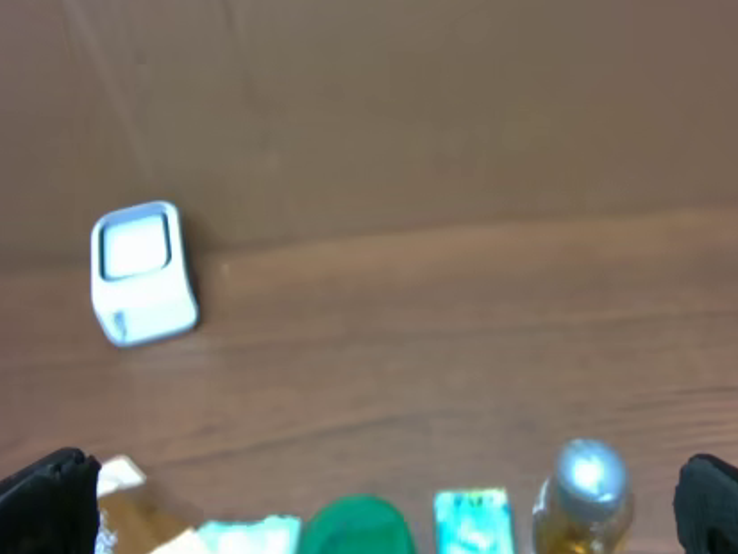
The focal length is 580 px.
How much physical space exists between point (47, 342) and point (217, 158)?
10.55 inches

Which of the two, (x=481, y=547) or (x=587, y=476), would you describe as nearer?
(x=587, y=476)

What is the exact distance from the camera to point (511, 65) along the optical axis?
1.787 ft

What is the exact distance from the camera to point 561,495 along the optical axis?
25.7 cm

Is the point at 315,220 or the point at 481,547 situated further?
the point at 315,220

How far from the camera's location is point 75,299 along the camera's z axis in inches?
27.05

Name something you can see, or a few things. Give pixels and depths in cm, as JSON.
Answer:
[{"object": "scanner", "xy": [143, 272], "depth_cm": 58.2}, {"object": "jar", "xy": [360, 545], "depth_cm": 32.4}]

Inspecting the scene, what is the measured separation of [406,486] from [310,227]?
34.0 centimetres

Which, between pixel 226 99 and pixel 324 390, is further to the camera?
pixel 226 99

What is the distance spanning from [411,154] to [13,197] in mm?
454

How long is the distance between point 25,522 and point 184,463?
1.431 feet

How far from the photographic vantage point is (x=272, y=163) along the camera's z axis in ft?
2.058

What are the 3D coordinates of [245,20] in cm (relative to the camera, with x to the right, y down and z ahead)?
(-11.2, -23.4, 53.0)

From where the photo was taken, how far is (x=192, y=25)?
1.759 feet

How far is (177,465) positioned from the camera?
1.596 feet

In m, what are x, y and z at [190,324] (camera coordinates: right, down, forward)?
(-0.179, 0.047, 0.595)

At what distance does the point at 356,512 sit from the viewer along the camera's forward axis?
339mm

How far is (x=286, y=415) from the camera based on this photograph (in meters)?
0.507
